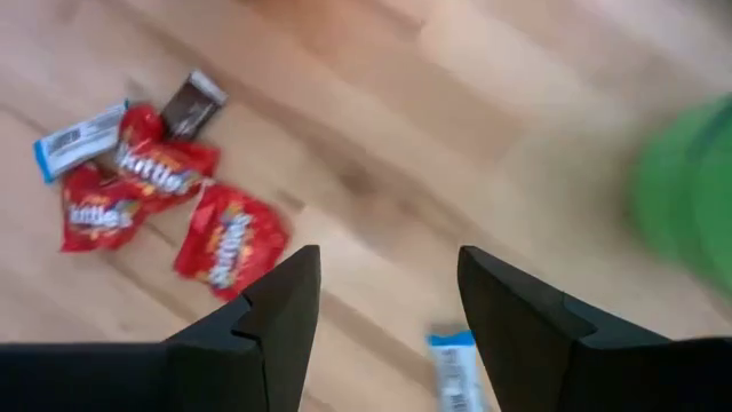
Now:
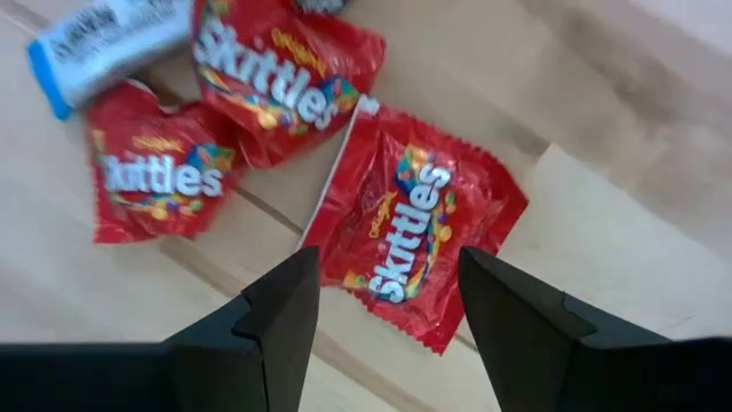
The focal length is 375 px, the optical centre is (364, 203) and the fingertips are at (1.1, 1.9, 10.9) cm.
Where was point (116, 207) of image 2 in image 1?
[73, 232]
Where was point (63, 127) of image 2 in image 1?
[49, 187]
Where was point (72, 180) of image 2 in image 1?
[51, 217]
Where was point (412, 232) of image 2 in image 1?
[230, 249]
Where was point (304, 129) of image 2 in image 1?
[169, 195]
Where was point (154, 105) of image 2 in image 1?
[98, 179]
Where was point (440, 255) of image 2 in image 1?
[246, 262]
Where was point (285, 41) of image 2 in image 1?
[158, 153]
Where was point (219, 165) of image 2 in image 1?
[130, 211]
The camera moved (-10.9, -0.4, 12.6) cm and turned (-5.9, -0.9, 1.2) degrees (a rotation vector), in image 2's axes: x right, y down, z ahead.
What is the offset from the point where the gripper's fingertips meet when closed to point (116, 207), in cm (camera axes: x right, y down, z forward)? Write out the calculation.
Match in image 1: (73, 232)
Lens distortion: small, but there's too little parallax to triangulate reliably
Depth by eye: about 14.8 cm
Right of the camera = (x - centre x) * depth / focal length = (116 - 364) * 14.8 / 375 = -9.8 cm
Down from the camera = (y - centre y) * depth / focal length = (207 - 203) * 14.8 / 375 = 0.2 cm
From the fingertips = (right, down, depth) - fingertips = (-9.8, 0.2, 14.8) - (1.1, 1.9, 10.9) = (-10.9, -1.7, 3.9) cm
Would the fingertips close on that exact spot? no
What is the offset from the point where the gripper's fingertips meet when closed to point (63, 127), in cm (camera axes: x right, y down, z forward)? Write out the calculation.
Match in image 1: (49, 187)
Lens distortion: small
Corrected for the turn = (49, 187) rotated by (5.9, 0.9, -1.2) degrees = (56, 155)
Shift in y = 155 - 127 = 28 px
Pixels from centre = 155 - 203 = -48 px
Depth = (focal length * move down - pixels from centre * move ahead) / shift = (375 * (-0.4) - (-48) * 12.6) / 28 = (-150 - (-604.8)) / 28 = 454.8 / 28 = 16.2 cm
Right of the camera: about -13.2 cm
Down from the camera: about -3.3 cm
From the fingertips = (right, down, depth) - fingertips = (-13.2, -3.3, 16.2) - (1.1, 1.9, 10.9) = (-14.3, -5.2, 5.3) cm
Would the fingertips close on that exact spot? no
